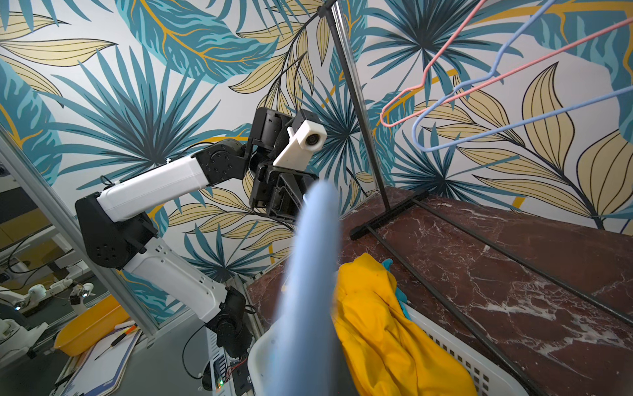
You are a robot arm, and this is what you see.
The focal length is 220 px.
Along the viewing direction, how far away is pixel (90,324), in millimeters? Around 807 millimeters.
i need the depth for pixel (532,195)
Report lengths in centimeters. Depth: 60.3 centimeters.
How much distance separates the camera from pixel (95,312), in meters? Close to 0.831 meters.
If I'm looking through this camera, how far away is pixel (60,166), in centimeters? I'd estimate 55.9 centimeters.
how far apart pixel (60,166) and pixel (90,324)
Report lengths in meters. The distance is about 0.593 meters.
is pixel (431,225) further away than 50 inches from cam No
